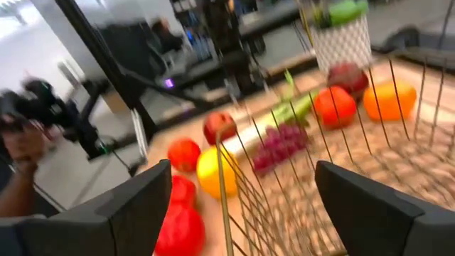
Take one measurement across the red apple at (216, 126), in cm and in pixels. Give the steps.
Actual span: about 7.2 cm
Edge pixels: (203, 132), (232, 120)
Span in the image = sqrt((232 - 203)^2 + (132 - 120)^2) = 31 px
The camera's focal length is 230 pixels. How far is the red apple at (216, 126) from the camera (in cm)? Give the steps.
Depth = focal length * actual span / span in the image = 230 * 7.2 / 31 = 53.4 cm
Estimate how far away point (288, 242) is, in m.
0.283
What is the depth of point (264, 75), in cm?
75.3
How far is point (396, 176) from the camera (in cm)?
29.7
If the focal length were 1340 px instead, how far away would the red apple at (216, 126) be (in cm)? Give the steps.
Depth = focal length * actual span / span in the image = 1340 * 7.2 / 31 = 311.2 cm
